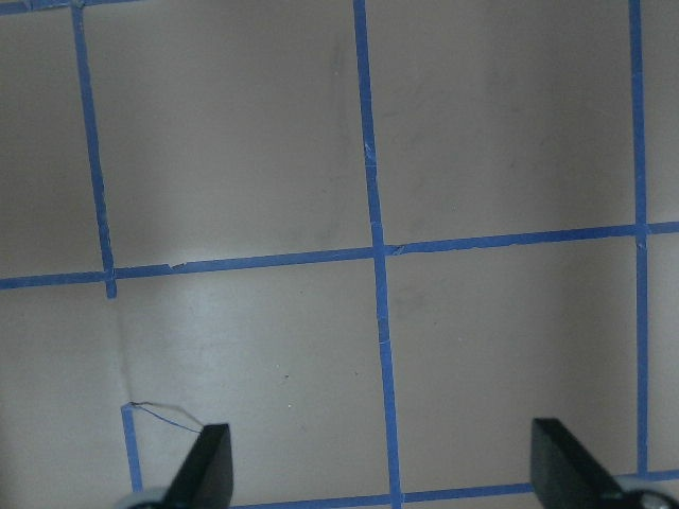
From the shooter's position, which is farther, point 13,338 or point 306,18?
point 13,338

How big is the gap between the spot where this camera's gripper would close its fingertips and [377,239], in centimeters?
29.4

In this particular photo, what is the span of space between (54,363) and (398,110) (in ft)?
1.29

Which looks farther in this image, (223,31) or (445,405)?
(445,405)

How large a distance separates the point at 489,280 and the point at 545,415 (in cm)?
14.2

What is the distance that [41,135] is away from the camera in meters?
0.43

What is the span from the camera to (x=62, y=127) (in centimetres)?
43.1

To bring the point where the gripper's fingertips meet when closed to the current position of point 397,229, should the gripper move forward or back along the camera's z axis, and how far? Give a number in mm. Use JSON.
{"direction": "forward", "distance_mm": 284}

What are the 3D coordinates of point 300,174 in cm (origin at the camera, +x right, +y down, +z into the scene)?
(-4.0, -6.8, 43.7)

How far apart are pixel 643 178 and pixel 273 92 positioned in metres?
0.34

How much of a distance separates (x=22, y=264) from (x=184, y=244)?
149 mm

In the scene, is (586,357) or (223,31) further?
(586,357)

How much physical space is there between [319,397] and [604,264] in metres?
0.29

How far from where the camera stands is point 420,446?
1.535 feet

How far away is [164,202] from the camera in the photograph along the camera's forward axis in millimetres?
439

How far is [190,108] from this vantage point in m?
0.43

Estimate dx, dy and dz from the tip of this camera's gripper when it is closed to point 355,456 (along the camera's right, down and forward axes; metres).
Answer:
(-0.001, 0.136, 0.309)

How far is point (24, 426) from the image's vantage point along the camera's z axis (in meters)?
0.46

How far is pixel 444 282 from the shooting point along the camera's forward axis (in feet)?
1.47

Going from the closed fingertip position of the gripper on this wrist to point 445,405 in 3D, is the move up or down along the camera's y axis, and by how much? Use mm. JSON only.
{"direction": "down", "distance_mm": 86}

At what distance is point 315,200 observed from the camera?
0.44 metres

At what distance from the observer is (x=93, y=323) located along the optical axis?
0.45 meters

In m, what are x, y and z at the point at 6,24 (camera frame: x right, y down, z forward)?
(-0.294, -0.196, 0.421)

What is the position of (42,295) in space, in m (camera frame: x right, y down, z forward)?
(-0.278, 0.041, 0.449)

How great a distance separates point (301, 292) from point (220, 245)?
85 mm
